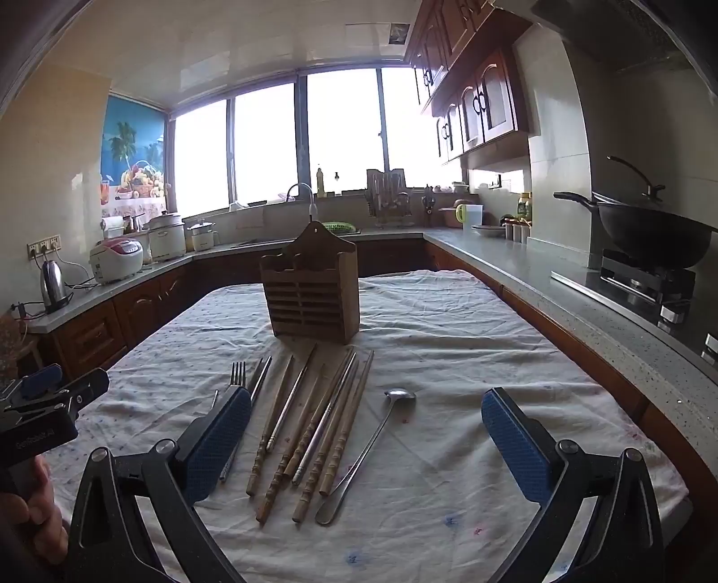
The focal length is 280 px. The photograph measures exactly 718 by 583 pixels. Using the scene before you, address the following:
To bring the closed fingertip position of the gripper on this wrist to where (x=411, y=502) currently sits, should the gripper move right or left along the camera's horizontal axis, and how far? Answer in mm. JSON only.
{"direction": "right", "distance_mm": 34}

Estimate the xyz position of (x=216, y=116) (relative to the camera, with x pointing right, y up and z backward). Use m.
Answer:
(-1.329, 1.717, -1.774)

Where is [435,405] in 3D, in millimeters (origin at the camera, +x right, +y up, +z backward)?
(76, -103, -273)

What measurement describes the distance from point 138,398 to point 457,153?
1794mm

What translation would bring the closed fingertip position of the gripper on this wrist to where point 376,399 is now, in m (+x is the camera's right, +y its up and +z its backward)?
(0.013, -0.065, -0.164)

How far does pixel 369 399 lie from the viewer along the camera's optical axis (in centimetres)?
29.4

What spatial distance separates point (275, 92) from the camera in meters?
1.745

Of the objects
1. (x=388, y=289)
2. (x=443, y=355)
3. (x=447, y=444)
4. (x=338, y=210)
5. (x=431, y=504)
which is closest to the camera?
(x=431, y=504)

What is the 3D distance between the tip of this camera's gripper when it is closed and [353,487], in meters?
0.119

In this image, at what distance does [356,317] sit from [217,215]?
204.3 centimetres

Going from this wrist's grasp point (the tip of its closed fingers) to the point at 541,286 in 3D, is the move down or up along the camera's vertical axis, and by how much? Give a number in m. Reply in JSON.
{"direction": "up", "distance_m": 0.078}

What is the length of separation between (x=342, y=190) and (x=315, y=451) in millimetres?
2056

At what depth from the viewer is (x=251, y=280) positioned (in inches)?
60.72

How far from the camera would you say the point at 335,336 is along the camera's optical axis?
1.396ft

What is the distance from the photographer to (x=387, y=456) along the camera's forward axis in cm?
21.5

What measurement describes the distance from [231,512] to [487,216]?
6.694ft

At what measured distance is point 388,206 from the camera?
1737mm

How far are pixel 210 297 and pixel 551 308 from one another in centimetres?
83.7

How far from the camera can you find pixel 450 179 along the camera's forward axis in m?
1.986

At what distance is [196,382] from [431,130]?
7.441 feet

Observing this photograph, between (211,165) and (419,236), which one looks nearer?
(419,236)

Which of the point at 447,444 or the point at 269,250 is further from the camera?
the point at 269,250

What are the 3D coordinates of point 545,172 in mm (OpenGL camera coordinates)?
(627, 470, -723)

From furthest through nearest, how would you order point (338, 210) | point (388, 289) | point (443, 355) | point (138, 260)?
point (338, 210) > point (138, 260) > point (388, 289) > point (443, 355)

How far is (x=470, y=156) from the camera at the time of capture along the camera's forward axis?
1.380 metres

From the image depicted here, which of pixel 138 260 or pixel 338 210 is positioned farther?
pixel 338 210

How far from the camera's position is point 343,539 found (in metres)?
0.140
